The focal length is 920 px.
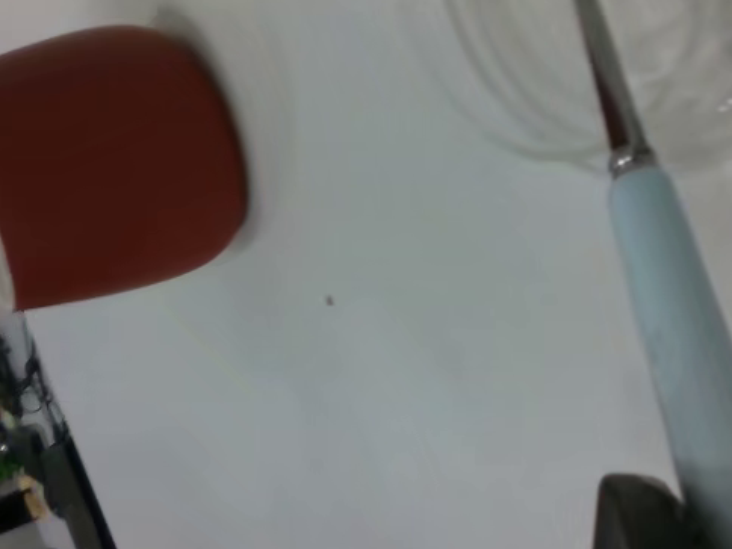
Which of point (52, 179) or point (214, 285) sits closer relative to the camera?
point (52, 179)

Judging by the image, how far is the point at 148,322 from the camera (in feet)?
1.705

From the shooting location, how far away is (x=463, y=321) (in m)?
0.244

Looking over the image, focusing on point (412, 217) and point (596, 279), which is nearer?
point (596, 279)

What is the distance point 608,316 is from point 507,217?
0.034m

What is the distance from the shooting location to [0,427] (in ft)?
8.070

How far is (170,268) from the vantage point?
332 millimetres

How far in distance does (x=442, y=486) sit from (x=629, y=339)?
0.110 meters

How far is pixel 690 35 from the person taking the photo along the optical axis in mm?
157

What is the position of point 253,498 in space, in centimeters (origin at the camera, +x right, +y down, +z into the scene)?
(-5.7, 11.3, 46.1)

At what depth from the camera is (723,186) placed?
0.162 metres

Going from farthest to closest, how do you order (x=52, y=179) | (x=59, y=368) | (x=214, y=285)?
(x=59, y=368) → (x=214, y=285) → (x=52, y=179)

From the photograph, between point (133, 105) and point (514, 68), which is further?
point (133, 105)

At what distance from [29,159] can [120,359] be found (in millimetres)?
347

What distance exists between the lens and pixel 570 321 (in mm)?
207

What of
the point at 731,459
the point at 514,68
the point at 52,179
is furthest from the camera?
the point at 52,179

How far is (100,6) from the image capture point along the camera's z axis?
0.402 metres

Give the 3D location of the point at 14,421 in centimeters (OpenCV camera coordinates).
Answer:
(-80.5, 33.7, 209.5)

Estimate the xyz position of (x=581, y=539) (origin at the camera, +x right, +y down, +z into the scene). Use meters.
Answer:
(0.054, 0.066, 0.232)

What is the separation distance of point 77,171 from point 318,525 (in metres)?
0.186

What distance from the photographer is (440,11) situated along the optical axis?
0.209 m

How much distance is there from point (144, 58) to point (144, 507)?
19.27 inches

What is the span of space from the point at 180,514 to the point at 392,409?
1.194 ft
